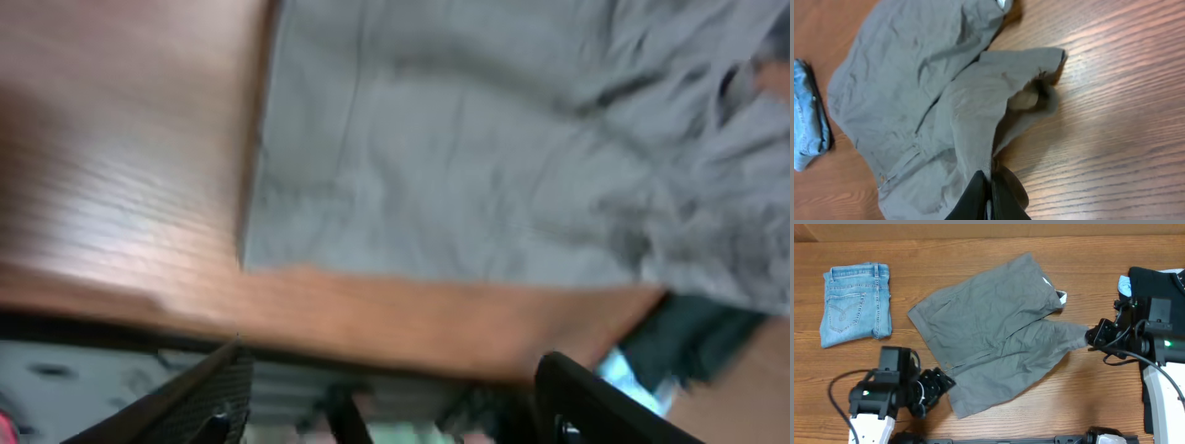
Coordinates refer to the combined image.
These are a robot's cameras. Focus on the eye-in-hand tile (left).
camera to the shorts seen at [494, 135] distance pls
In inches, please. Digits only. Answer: 10.7
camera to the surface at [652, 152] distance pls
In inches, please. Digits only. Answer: 14.6
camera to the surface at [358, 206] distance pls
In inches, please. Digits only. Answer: 9.9
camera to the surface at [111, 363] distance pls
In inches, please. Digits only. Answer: 7.9
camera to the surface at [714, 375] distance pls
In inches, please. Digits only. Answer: 26.9
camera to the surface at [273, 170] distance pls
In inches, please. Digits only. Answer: 8.4
